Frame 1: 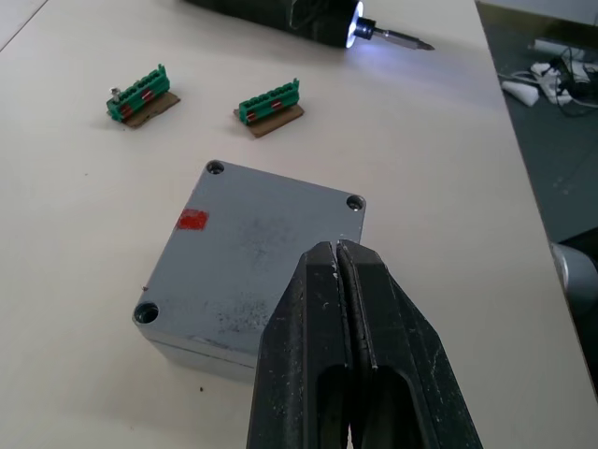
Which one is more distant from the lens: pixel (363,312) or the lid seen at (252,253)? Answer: the lid seen at (252,253)
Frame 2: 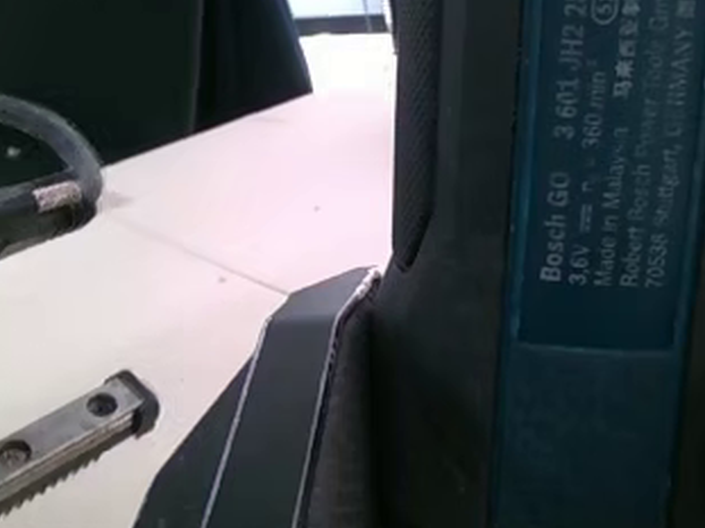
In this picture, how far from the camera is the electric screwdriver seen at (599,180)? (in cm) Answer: 7 centimeters
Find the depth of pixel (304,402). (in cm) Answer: 7 centimeters
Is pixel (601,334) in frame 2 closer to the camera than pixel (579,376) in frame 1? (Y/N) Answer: Y
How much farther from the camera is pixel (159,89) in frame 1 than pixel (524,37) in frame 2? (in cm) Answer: 18 centimeters
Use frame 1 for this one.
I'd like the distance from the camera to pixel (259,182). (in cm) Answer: 15 centimeters
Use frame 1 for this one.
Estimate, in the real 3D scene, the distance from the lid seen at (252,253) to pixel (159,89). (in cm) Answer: 16 centimeters
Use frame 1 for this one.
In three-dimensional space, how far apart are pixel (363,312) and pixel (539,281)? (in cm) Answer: 18 centimeters
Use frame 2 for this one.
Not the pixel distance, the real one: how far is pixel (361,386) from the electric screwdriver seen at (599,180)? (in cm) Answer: 3 centimeters
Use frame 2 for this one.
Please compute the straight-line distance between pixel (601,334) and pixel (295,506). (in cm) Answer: 3 centimeters
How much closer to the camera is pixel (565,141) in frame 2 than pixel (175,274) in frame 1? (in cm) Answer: 6 centimeters
